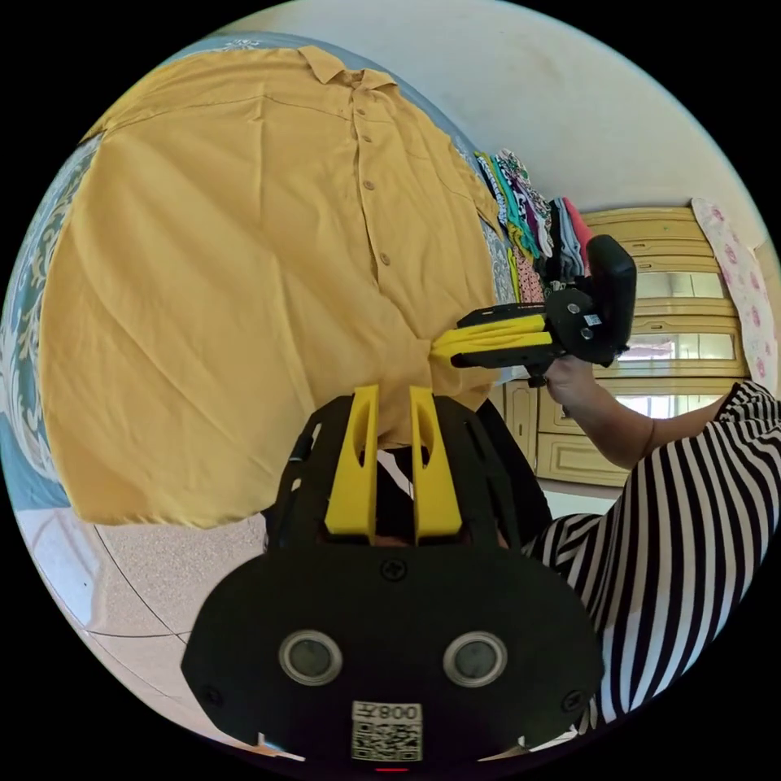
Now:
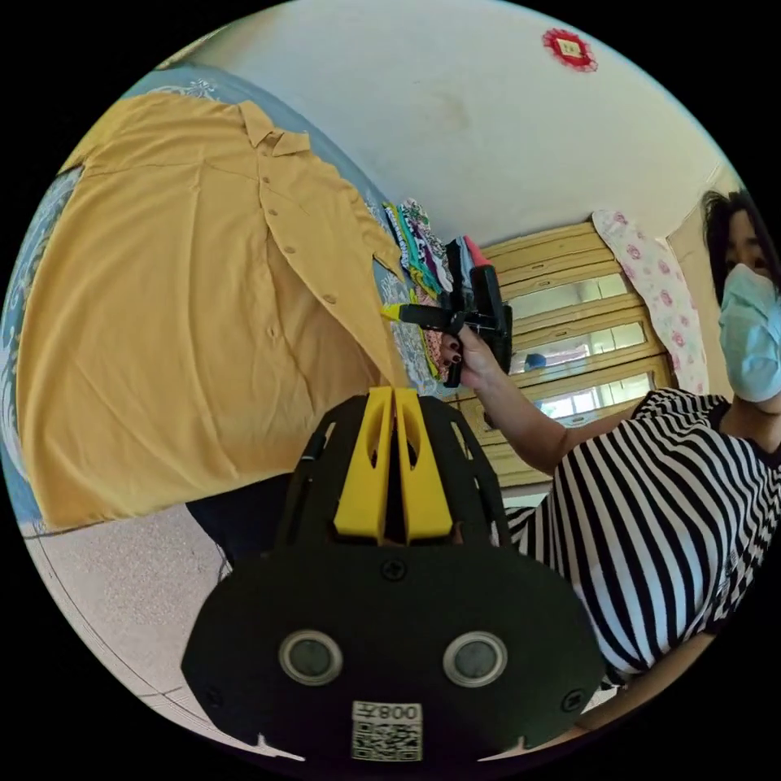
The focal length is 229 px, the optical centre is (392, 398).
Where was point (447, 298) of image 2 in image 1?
[543, 264]
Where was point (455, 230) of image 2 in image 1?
[552, 191]
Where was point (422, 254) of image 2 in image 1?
[523, 210]
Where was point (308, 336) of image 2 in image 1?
[405, 291]
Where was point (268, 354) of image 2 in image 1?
[355, 310]
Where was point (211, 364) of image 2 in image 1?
[277, 323]
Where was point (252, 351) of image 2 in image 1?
[334, 306]
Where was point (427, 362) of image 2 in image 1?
hidden
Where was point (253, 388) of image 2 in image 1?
[333, 356]
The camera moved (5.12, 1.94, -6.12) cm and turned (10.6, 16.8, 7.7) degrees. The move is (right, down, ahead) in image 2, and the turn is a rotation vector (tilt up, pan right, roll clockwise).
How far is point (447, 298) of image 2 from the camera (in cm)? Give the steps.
Match in image 1: (543, 264)
Lens distortion: too large to triangulate
Depth by eye: about 134.2 cm
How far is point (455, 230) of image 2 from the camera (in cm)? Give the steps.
Match in image 1: (552, 191)
Lens distortion: too large to triangulate
Depth by eye: about 138.9 cm
